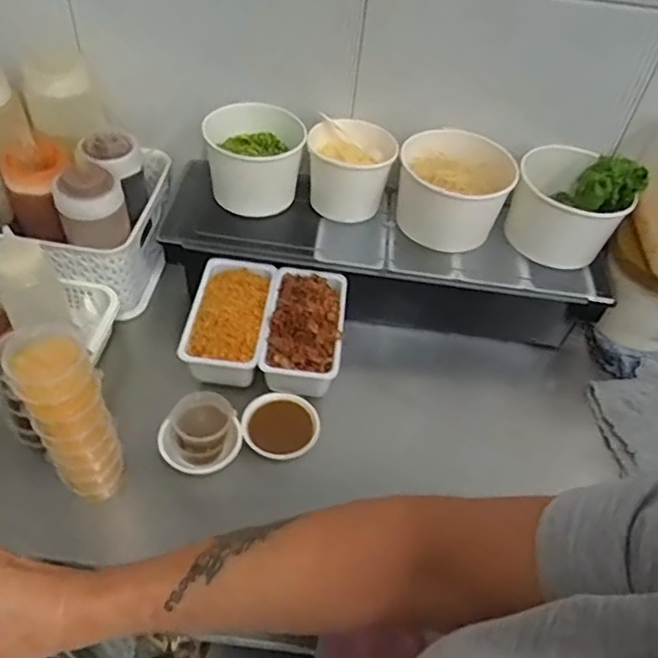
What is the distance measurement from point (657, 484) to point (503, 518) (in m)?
0.103

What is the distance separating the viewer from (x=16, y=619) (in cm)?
37.0

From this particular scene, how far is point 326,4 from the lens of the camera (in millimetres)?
578

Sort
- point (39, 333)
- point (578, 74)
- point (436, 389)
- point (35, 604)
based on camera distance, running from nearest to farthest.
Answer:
point (35, 604) → point (39, 333) → point (436, 389) → point (578, 74)

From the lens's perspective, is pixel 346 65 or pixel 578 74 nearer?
pixel 346 65

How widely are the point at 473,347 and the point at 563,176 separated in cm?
23.3

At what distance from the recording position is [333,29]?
0.599 metres

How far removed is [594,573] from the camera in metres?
0.253

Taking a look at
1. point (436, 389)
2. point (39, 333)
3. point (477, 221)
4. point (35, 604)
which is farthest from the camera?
point (436, 389)

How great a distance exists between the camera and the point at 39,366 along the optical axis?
40.4 cm

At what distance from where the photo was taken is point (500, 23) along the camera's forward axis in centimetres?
65.0

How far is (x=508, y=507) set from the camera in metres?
0.345

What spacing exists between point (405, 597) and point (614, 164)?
50.3 cm

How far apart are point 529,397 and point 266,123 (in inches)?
16.76

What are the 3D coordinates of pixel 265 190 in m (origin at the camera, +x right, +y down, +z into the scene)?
(-0.073, -0.158, 0.686)

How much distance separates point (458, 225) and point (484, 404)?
8.01 inches

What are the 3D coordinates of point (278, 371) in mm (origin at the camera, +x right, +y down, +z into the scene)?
(-47, 39, 560)

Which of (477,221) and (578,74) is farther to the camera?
(578,74)

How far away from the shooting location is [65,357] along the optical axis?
415mm

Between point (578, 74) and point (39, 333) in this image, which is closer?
point (39, 333)

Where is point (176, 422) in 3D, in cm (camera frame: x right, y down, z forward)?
(-13.6, 8.4, 54.0)

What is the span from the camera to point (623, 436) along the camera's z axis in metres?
0.619

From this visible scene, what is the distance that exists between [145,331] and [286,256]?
18.6 centimetres
